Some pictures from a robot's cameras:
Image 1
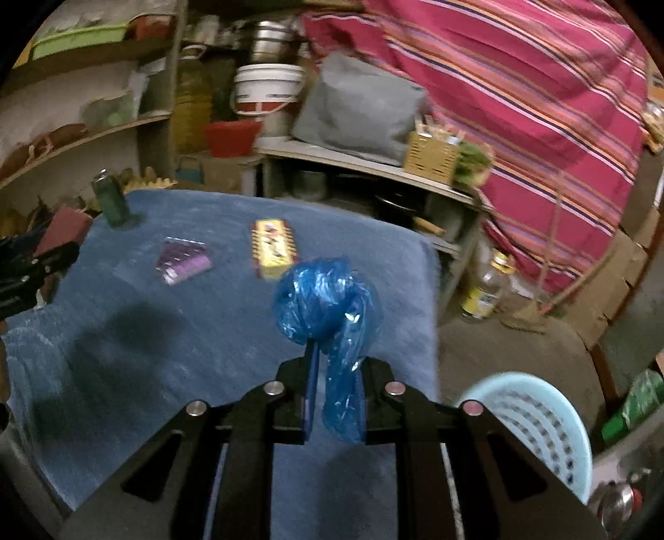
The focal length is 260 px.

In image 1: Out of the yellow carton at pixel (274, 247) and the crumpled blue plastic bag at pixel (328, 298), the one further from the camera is the yellow carton.
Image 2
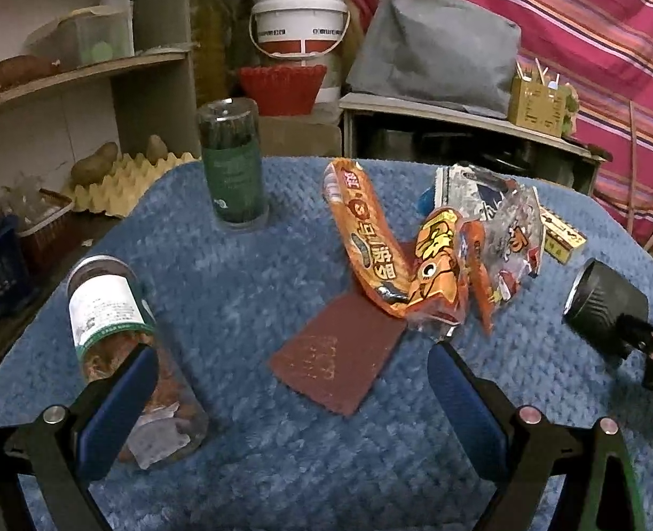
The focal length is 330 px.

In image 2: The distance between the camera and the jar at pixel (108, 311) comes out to 0.157m.
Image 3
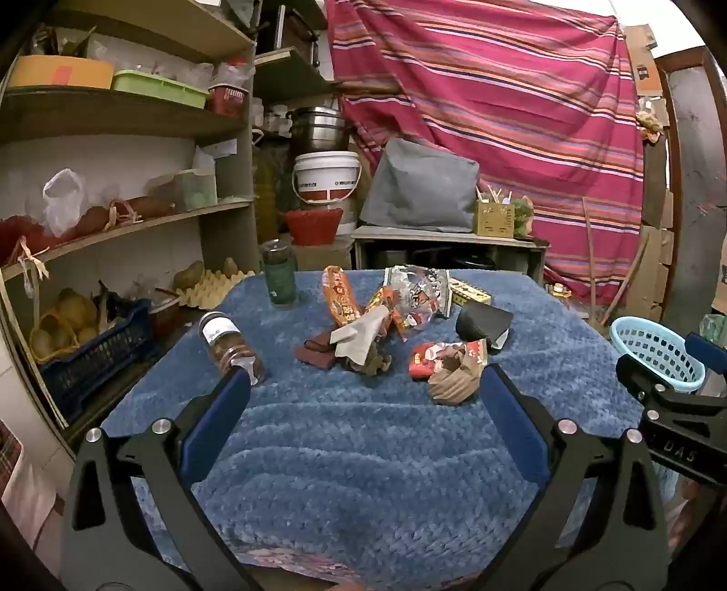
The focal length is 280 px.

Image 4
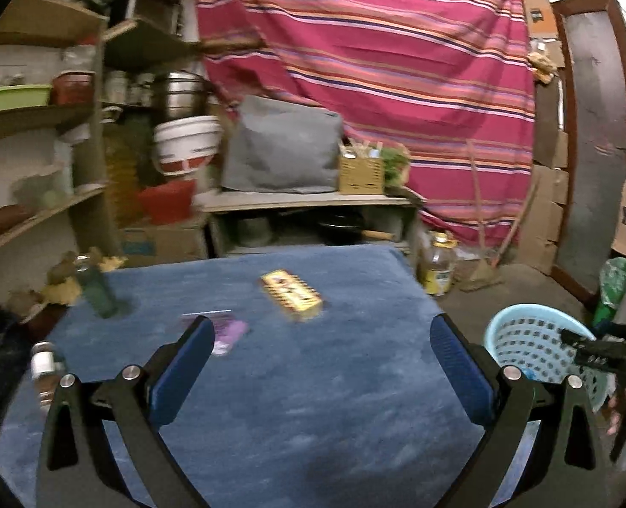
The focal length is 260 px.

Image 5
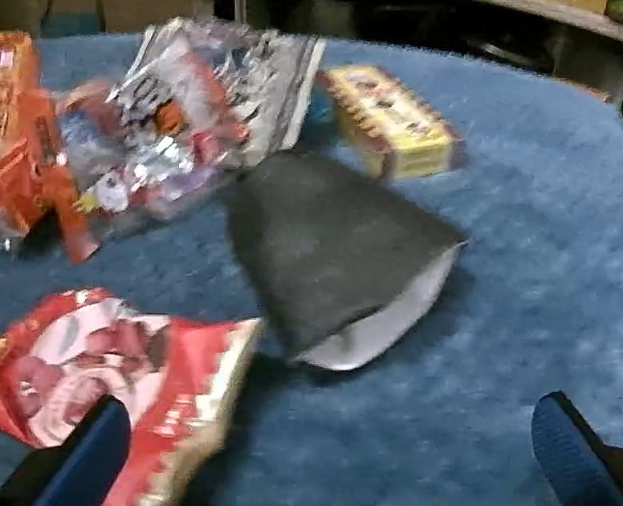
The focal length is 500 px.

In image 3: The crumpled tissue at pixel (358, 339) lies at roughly 0.318m from the camera.
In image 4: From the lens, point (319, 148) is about 0.869m away.
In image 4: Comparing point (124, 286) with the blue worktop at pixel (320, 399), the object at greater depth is point (124, 286).
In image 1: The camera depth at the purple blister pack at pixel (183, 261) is 0.329m.
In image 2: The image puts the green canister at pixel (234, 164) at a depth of 0.275m.
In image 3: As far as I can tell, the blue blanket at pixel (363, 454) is 0.218m from the camera.
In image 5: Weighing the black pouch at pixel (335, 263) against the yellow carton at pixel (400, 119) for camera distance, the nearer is the black pouch.
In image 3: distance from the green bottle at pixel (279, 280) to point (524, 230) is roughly 1.054m
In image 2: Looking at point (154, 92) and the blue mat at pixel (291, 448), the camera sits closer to the blue mat at pixel (291, 448).
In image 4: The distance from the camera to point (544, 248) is 1.265m.
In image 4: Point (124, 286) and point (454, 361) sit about 0.609m from each other.
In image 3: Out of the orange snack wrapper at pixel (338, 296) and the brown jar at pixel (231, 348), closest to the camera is the brown jar.
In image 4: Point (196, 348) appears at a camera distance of 0.091m.
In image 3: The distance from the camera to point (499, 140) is 1.144m.
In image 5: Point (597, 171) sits 0.301m from the camera.
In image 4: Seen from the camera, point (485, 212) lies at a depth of 1.307m.
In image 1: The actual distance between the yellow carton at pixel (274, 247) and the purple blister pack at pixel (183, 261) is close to 0.141m.
